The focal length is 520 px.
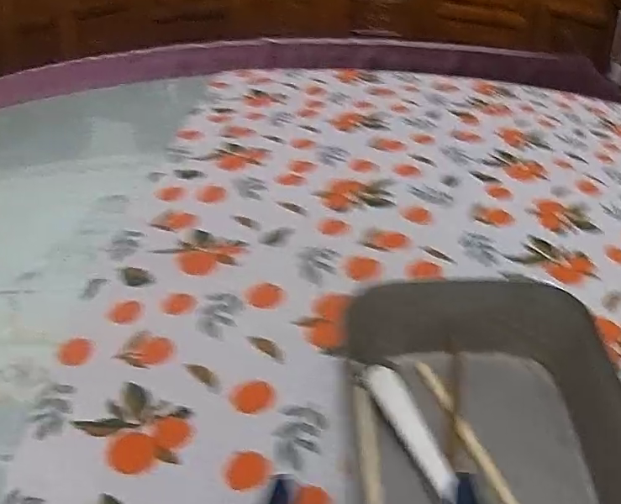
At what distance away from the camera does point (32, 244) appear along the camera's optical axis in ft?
1.26

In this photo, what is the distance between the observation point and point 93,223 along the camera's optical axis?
39.5cm

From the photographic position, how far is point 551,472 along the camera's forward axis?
0.21 m

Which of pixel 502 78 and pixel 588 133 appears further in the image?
pixel 502 78

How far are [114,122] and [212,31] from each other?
2.528ft

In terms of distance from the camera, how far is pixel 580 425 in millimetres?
221

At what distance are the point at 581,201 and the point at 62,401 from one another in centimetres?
41.3

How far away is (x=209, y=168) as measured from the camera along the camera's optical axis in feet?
1.44

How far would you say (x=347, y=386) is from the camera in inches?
9.93

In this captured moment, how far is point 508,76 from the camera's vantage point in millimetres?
984

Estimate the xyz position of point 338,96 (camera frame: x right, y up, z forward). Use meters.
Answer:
(0.027, 0.176, 0.564)

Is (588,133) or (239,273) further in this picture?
(588,133)

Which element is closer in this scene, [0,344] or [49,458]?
[49,458]

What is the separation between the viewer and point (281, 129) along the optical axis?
0.49 meters

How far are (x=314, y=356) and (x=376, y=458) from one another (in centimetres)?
7.0

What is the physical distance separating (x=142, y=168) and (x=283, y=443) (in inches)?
12.32

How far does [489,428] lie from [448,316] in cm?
6.0

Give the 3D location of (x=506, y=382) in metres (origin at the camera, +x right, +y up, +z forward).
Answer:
(0.102, -0.067, 0.251)

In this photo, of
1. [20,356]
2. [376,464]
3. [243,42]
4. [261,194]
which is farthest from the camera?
[243,42]

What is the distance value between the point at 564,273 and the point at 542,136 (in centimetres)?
23.2

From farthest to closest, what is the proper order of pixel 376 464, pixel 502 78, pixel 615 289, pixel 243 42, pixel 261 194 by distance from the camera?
1. pixel 243 42
2. pixel 502 78
3. pixel 261 194
4. pixel 615 289
5. pixel 376 464

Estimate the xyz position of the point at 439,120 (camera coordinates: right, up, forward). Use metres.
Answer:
(0.128, 0.139, 0.513)

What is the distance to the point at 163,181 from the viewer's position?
429mm
